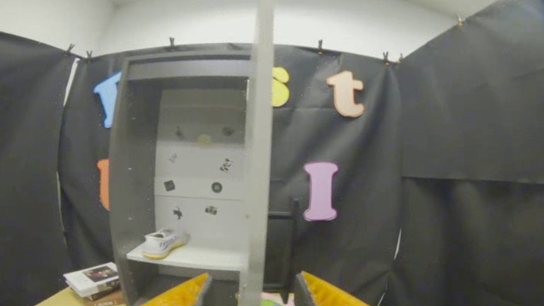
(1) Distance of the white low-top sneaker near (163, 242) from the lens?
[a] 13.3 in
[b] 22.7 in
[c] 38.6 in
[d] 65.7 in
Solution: [b] 22.7 in
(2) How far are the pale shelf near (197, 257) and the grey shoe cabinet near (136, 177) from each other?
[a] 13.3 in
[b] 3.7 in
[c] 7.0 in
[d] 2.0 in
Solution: [a] 13.3 in
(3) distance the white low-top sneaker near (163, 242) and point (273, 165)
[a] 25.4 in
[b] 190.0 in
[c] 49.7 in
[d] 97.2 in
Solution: [a] 25.4 in
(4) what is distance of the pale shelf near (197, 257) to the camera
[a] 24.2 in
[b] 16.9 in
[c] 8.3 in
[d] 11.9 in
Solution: [a] 24.2 in
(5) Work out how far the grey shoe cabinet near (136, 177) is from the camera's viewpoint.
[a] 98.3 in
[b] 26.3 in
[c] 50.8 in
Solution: [b] 26.3 in
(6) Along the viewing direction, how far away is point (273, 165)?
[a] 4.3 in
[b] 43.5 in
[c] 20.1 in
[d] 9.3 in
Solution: [b] 43.5 in
